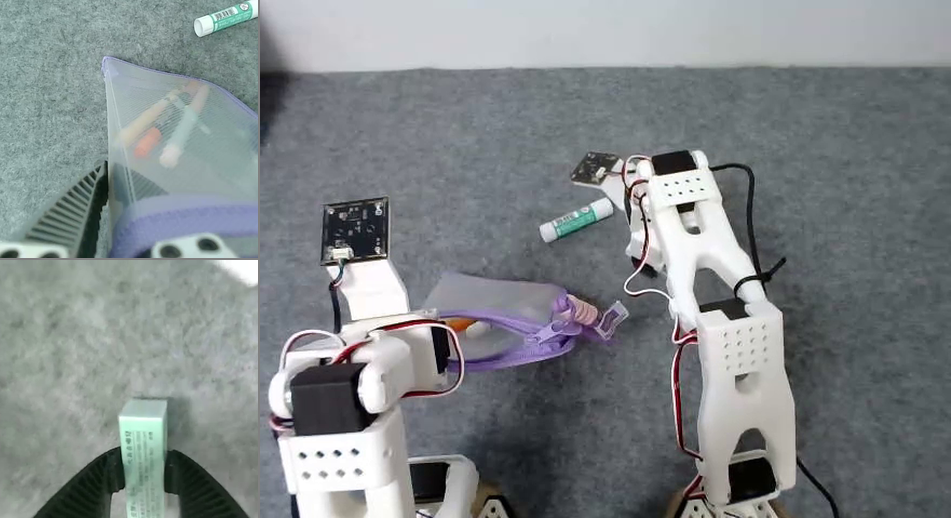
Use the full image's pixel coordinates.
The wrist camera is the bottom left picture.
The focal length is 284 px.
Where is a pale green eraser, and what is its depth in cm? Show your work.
Pixel: (143, 477)
Edge pixels: (123, 469), (164, 469)
Size in the image = 164 - 123 = 41 px
Real size ≈ 1.6 cm
Depth = focal length * real size / size in the image = 284 * 1.6 / 41 = 11.1 cm
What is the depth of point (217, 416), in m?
0.116
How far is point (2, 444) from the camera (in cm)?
12.5
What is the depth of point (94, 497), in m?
0.096
